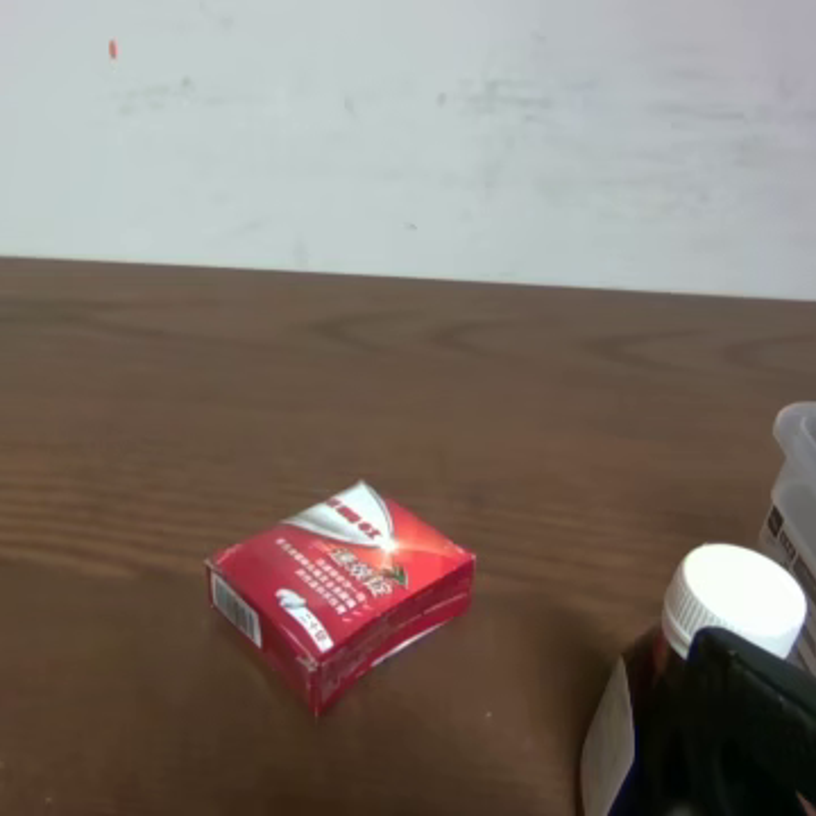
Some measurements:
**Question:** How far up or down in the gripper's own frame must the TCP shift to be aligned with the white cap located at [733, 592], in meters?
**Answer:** down by 0.050m

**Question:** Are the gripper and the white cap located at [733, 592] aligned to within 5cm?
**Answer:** no

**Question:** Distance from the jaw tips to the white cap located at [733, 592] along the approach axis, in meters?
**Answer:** 0.074m

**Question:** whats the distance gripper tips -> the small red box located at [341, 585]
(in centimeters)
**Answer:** 18.8cm

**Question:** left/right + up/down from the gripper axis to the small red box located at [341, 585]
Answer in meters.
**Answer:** right by 0.011m, down by 0.111m

